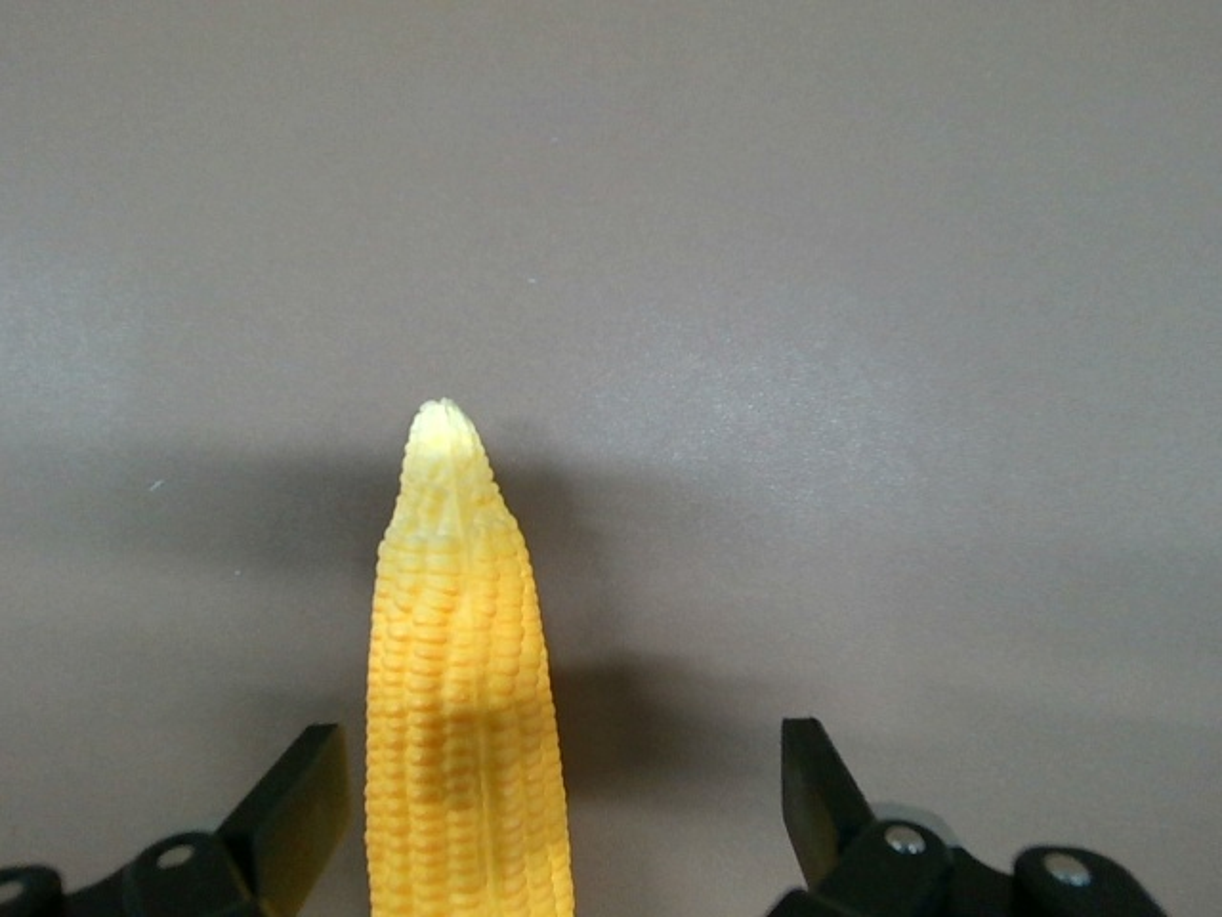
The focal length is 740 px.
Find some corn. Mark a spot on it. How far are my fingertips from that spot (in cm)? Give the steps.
Where the fingertips would meet: at (567, 730), depth ≈ 16.4 cm
Corn: at (464, 784), depth ≈ 16.4 cm
Ahead = object depth - fingertip depth = 16.4 - 16.4 = 0.0 cm
Right of the fingertips ≈ -2.3 cm
Down from the fingertips ≈ 1.2 cm
Distance = √(ahead² + right² + down²) = √(0.0² + (-2.3)² + 1.2²) = 2.6 cm
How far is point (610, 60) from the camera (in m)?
0.203
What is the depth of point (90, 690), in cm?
20.4
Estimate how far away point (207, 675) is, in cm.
20.4
